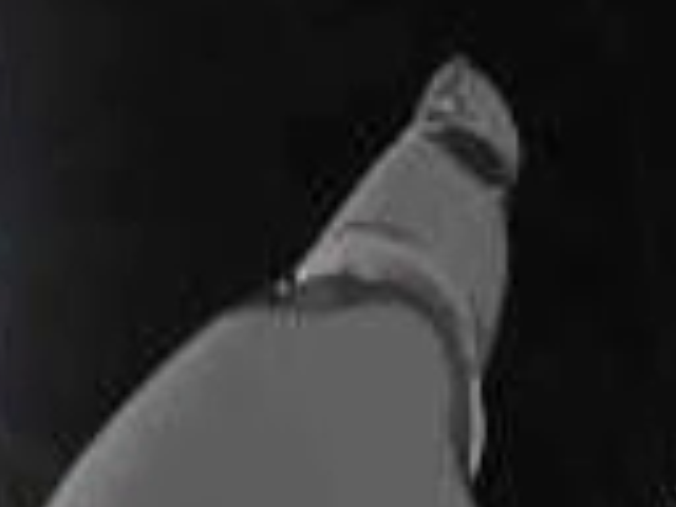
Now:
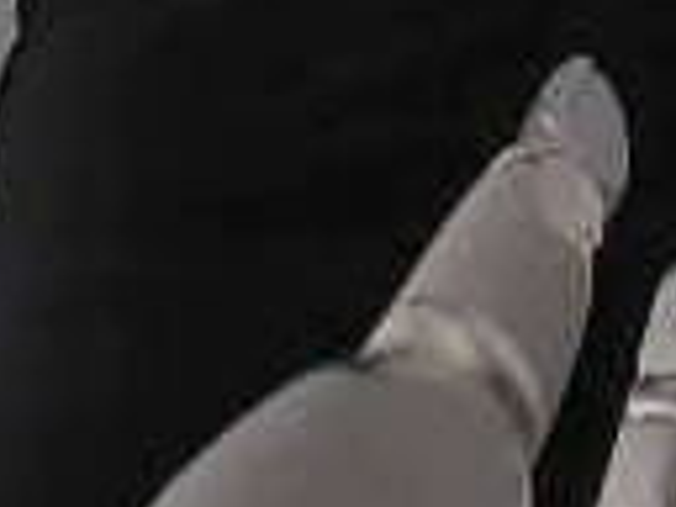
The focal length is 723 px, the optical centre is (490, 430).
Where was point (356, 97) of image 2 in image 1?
out of view
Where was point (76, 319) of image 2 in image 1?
[92, 204]
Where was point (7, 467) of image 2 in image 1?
[57, 371]
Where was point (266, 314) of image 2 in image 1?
[279, 144]
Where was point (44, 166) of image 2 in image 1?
[29, 60]
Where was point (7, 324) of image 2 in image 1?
[27, 231]
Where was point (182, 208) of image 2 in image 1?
[174, 59]
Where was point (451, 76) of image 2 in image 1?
out of view
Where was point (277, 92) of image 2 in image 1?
out of view
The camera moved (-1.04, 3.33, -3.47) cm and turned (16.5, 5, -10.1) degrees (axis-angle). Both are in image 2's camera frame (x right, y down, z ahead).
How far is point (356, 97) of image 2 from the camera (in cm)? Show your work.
Same point in image 1: out of view, so can't triangulate
Depth by eye: about 84.3 cm
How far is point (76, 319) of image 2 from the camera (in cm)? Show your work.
Same point in image 1: (92, 204)
Lens distortion: too large to triangulate
Depth by eye: about 94.6 cm
